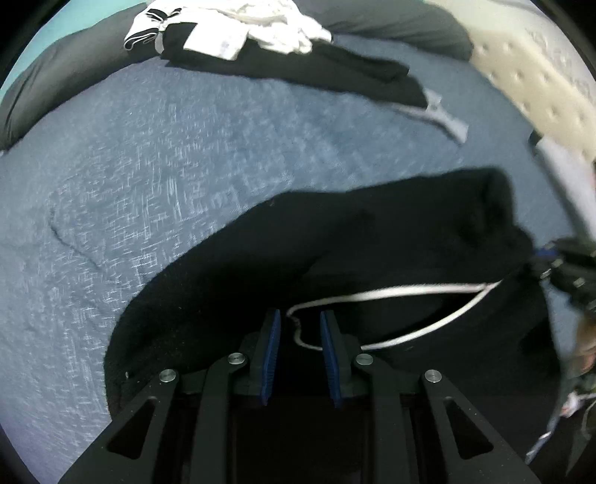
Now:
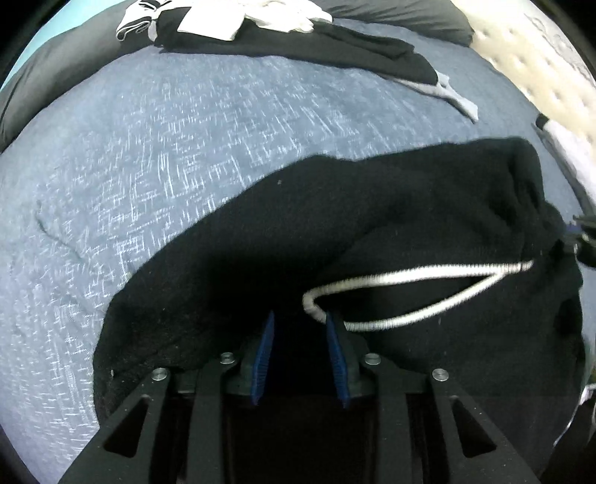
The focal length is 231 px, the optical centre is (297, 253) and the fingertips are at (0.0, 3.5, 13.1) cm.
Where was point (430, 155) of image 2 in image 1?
[404, 187]
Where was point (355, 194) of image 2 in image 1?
[336, 222]
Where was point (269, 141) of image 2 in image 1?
[264, 172]
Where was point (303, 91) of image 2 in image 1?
[297, 120]
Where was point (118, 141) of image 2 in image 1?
[128, 160]
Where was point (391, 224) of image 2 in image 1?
[368, 248]
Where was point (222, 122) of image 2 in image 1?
[223, 151]
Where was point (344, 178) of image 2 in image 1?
[327, 209]
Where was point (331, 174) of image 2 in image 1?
[315, 206]
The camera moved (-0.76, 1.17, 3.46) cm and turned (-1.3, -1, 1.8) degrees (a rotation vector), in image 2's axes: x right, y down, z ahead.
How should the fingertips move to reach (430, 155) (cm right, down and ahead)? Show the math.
In image 1: (404, 187)
Lens distortion: too large to triangulate
Depth ~ 16.4 cm
Right of the camera ~ 11.6 cm
Down from the camera ~ -8.7 cm
From the fingertips = (right, down, depth) - fingertips = (11.6, -8.7, 16.4) - (0.0, 3.5, 13.1) = (11.6, -12.2, 3.3) cm
Would closing now pinch that exact spot? no
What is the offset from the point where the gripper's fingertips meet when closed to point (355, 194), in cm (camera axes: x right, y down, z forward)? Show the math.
In image 1: (336, 222)
Lens distortion: too large to triangulate
Depth ~ 13.7 cm
Right of the camera ~ 3.6 cm
Down from the camera ~ -3.7 cm
From the fingertips = (right, down, depth) - fingertips = (3.6, -3.7, 13.7) - (0.0, 3.5, 13.1) = (3.6, -7.2, 0.6) cm
Would closing now pinch that exact spot? no
